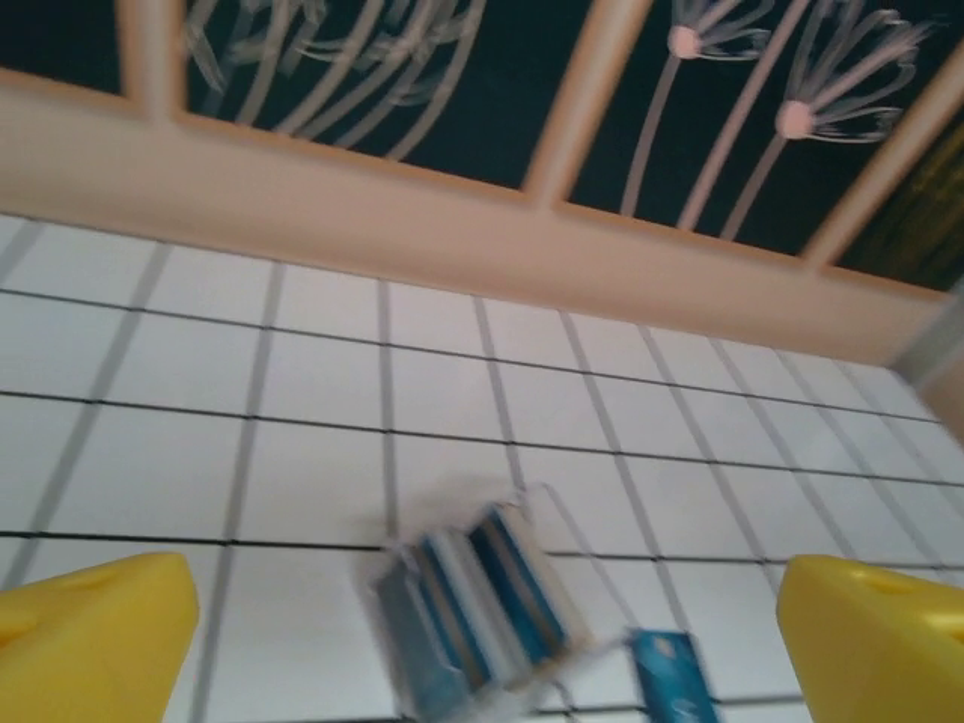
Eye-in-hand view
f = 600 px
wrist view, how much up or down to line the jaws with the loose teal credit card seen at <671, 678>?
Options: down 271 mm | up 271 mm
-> down 271 mm
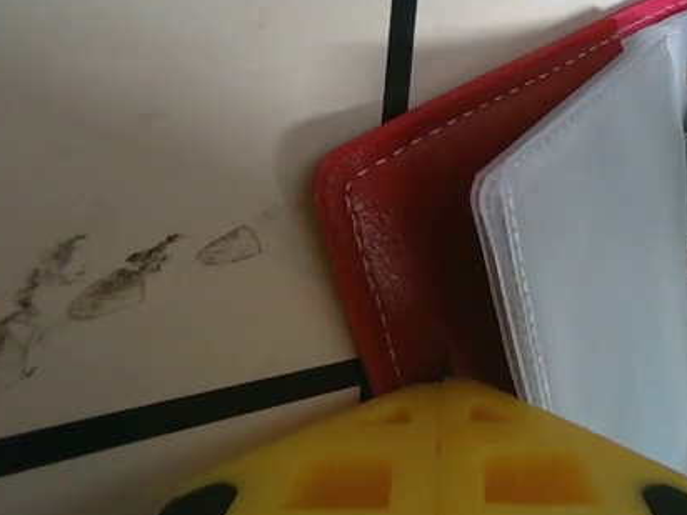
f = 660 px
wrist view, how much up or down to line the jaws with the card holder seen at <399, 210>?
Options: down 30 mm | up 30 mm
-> up 30 mm
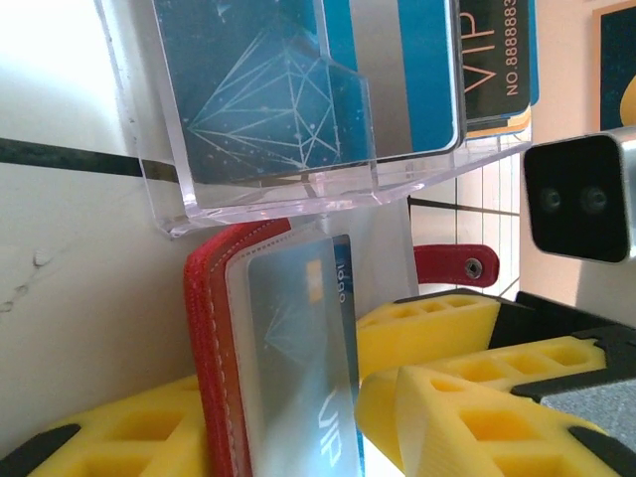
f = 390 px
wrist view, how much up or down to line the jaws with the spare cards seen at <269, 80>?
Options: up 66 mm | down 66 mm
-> up 66 mm
